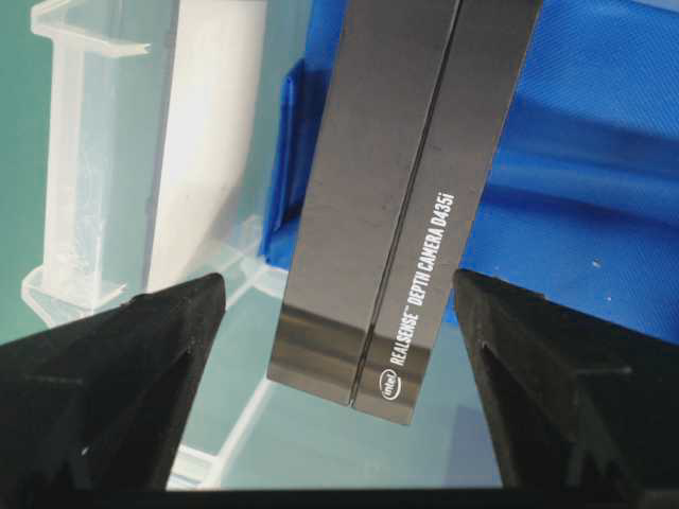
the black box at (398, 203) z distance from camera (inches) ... 8.2
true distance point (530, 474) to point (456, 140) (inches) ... 4.3
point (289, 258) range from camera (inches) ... 12.6
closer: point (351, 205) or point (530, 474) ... point (530, 474)
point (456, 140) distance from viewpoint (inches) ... 7.8
